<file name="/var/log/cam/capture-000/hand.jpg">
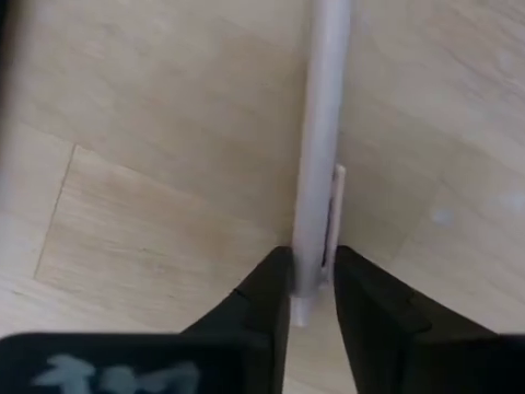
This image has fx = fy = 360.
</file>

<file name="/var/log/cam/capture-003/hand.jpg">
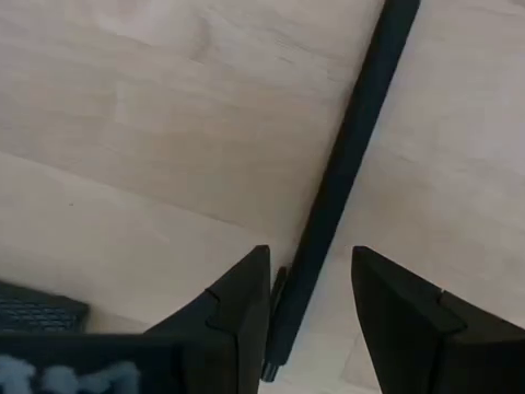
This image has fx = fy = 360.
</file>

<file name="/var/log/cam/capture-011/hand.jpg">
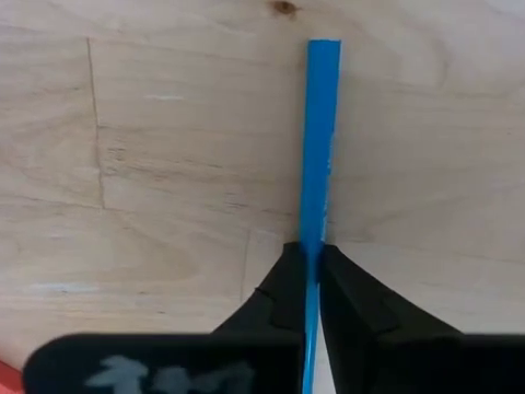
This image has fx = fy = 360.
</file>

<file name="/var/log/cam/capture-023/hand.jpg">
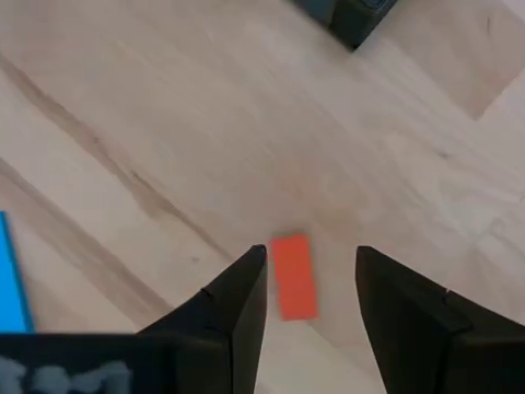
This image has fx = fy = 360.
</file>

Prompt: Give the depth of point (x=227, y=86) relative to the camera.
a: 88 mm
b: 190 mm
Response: b: 190 mm

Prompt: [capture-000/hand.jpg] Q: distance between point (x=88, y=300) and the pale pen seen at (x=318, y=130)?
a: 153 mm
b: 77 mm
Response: b: 77 mm

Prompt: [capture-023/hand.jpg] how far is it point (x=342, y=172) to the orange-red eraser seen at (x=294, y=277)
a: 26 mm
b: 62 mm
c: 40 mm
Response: b: 62 mm

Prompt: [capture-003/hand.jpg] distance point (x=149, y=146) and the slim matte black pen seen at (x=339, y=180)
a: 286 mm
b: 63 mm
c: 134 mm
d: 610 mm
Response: b: 63 mm

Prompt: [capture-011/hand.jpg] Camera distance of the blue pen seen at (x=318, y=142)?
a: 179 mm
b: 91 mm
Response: b: 91 mm

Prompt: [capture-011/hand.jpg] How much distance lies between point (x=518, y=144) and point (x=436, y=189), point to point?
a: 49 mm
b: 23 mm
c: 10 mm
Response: b: 23 mm

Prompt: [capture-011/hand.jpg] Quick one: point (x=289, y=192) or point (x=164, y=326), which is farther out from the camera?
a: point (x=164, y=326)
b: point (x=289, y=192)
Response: a: point (x=164, y=326)

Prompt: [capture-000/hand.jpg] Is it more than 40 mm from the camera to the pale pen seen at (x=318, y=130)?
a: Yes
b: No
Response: a: Yes

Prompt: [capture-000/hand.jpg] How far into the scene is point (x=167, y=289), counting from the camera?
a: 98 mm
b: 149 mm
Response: a: 98 mm

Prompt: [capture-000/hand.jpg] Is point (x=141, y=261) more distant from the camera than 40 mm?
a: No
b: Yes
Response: b: Yes

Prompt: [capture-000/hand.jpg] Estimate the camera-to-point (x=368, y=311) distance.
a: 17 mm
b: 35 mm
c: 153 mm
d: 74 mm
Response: d: 74 mm

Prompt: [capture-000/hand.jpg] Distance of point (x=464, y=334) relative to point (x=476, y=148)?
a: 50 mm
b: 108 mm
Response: a: 50 mm

